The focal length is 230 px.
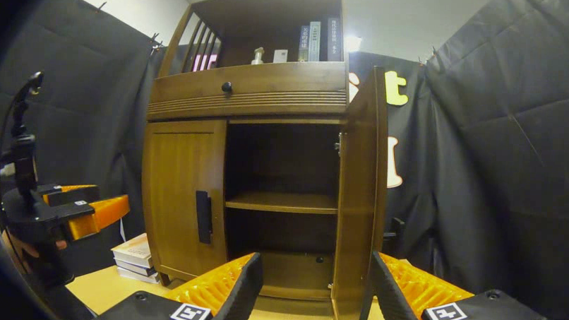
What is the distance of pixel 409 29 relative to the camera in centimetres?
114.7

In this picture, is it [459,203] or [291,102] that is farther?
[459,203]

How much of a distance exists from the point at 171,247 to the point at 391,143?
1117mm

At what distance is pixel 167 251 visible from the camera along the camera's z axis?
542mm

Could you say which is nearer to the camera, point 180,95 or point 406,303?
point 406,303

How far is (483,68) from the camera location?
557 mm

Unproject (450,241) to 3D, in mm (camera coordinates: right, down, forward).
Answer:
(726, 422, 752)

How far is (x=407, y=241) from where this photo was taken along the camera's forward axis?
3.426 feet

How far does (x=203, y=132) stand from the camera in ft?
1.736

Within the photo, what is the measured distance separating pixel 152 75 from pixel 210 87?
89.2 cm

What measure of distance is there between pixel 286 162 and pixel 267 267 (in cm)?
44.1

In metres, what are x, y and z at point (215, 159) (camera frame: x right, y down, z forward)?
(-0.165, -0.002, 0.523)

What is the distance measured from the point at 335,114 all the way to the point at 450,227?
2.738ft

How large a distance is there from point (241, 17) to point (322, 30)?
0.361 metres

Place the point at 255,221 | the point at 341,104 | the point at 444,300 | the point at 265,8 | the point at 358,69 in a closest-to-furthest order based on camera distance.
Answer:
the point at 444,300 → the point at 341,104 → the point at 265,8 → the point at 255,221 → the point at 358,69

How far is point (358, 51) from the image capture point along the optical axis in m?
1.250

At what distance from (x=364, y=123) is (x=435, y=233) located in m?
1.009

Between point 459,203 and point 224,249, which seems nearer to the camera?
point 224,249

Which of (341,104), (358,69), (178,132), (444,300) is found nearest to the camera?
(444,300)

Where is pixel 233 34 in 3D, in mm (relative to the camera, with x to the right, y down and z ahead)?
(-253, -636, 860)

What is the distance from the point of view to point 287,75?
498mm

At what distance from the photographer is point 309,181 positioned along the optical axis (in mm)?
839

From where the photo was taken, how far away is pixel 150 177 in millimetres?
551
